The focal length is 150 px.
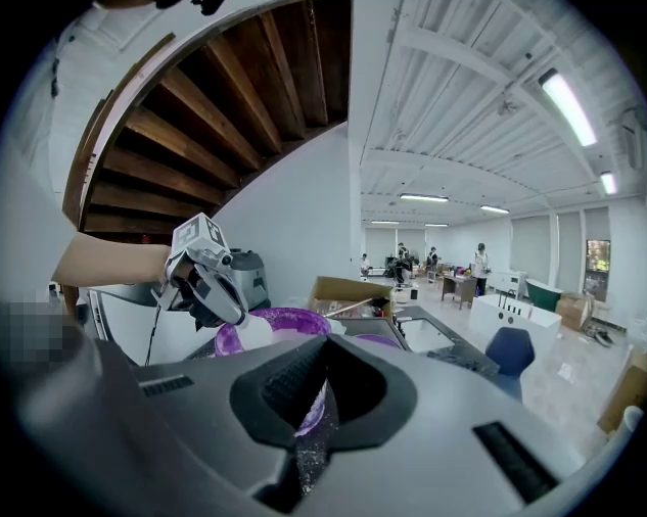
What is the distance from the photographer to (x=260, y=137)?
3.567ft

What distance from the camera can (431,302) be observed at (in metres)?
3.48

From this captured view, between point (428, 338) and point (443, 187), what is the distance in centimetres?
357.4

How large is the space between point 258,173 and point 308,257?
1034mm

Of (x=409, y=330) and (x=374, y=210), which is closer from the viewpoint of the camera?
(x=409, y=330)

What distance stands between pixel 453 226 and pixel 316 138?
5.52 meters

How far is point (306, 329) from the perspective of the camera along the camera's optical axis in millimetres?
276

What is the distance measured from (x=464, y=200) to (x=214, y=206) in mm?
5609

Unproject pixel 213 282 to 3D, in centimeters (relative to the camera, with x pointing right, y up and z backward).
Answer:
(-15.6, -3.4, -19.1)

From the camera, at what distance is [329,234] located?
4.948 ft

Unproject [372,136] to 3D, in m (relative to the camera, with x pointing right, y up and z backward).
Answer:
(0.543, 1.376, -1.421)

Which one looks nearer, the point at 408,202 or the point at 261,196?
the point at 261,196

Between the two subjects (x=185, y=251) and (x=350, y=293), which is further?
(x=350, y=293)

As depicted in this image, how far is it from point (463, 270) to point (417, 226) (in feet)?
7.09

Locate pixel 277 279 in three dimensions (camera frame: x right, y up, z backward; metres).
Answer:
(-0.473, -0.216, -1.547)

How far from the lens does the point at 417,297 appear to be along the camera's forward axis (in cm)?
394.3

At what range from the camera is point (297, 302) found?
51.87 inches

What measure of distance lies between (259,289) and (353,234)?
1120mm

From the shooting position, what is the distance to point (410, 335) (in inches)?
38.17

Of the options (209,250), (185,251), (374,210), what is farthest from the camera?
(374,210)

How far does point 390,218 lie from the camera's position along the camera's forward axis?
435.7 centimetres

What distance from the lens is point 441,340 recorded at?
2.643 ft

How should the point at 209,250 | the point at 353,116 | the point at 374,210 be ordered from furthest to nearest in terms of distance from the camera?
the point at 374,210 → the point at 353,116 → the point at 209,250
